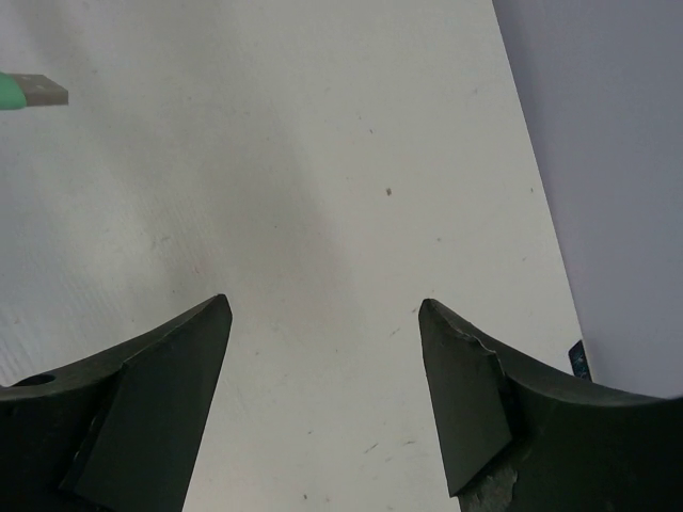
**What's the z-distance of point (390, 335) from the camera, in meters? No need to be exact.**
0.38 meters

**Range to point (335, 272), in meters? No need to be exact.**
0.35 meters

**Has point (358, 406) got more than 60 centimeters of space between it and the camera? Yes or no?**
no

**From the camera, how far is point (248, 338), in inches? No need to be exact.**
12 inches

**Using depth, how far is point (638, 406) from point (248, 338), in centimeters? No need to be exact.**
29 centimeters

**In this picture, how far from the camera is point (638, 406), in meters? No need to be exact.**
0.04 meters

